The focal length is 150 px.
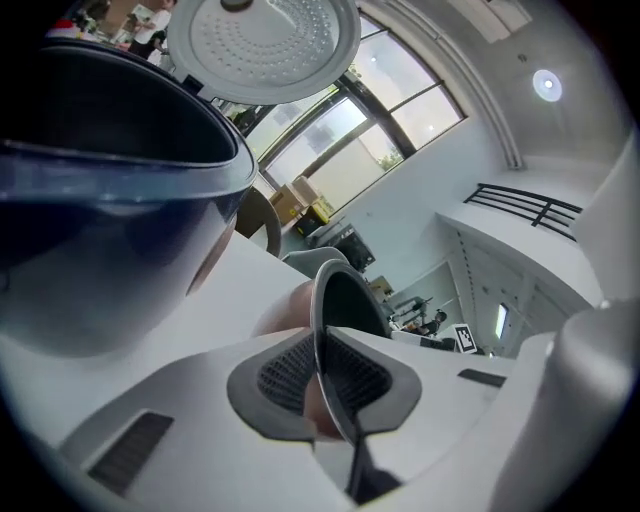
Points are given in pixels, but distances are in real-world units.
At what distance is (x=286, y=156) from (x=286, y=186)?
1208 millimetres

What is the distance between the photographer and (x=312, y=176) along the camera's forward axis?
298.2 centimetres

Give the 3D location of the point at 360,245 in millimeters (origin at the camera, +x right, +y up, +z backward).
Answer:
(647, 136, -2309)

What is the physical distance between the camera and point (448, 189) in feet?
8.238

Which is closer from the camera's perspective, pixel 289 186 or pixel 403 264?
pixel 289 186

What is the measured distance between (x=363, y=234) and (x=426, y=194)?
159.3cm

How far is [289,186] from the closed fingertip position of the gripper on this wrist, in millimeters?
2493

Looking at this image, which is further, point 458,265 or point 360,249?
point 458,265

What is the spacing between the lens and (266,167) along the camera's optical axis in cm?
290.3

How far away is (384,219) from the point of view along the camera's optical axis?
9.721 ft

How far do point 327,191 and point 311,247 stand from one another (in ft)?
4.164

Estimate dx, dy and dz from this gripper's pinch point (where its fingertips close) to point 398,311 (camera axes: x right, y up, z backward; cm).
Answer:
(218.3, -152.4, -365.4)

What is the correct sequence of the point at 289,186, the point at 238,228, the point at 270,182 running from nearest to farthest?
the point at 238,228
the point at 289,186
the point at 270,182

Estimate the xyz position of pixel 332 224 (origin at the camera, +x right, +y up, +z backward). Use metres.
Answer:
(0.274, 0.595, -2.995)

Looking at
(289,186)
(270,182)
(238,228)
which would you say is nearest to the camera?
(238,228)

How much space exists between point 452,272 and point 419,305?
130.0 centimetres

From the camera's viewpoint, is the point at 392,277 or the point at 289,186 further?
the point at 392,277

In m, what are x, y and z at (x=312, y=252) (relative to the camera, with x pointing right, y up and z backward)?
(-0.036, 0.010, -0.887)

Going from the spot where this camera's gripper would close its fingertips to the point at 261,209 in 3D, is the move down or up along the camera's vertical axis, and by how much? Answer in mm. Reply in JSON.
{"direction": "up", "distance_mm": 296}

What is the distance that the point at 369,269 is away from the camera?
3490 mm

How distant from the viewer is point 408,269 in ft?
11.146

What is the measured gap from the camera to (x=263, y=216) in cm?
79.4

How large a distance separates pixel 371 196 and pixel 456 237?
236.8 cm

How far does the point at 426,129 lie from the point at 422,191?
4.667 feet

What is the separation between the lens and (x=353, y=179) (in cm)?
294.0

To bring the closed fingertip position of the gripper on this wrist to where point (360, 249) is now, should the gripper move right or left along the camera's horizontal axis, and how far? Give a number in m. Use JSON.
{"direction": "right", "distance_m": 0.646}

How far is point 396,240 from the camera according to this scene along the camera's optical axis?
312.5 centimetres
